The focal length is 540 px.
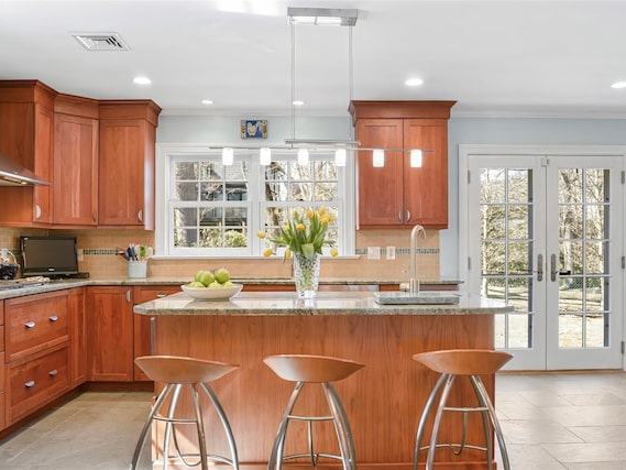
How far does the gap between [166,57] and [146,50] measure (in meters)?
0.18

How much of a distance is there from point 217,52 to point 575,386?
3973mm

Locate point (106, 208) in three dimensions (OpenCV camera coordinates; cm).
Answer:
(-185, -24, 482)

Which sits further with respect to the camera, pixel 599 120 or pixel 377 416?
pixel 599 120

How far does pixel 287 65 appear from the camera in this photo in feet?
12.7

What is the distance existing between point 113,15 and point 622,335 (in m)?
5.20

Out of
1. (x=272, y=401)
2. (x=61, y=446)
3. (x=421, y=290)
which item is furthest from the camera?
(x=421, y=290)

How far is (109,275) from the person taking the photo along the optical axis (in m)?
5.10

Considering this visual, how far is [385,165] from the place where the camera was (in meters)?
4.87

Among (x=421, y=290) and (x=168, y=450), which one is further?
(x=421, y=290)

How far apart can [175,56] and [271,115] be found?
1638 mm

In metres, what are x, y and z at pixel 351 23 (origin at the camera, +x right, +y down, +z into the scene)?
(0.22, -1.21, 3.08)

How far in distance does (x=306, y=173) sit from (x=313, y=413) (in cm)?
298

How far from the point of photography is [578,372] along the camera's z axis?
5184 millimetres

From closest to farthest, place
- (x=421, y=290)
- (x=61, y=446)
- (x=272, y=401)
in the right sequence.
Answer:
(x=272, y=401), (x=61, y=446), (x=421, y=290)

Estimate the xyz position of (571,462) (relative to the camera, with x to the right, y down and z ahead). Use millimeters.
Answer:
(1442, 1270, 3014)

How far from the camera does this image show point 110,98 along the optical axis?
474cm

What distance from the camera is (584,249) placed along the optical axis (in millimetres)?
5289

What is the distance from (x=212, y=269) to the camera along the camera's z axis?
203 inches

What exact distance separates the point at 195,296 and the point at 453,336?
1352 millimetres

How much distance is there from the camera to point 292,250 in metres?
2.92

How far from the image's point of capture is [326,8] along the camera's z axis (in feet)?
9.65

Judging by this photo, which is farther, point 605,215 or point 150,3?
point 605,215
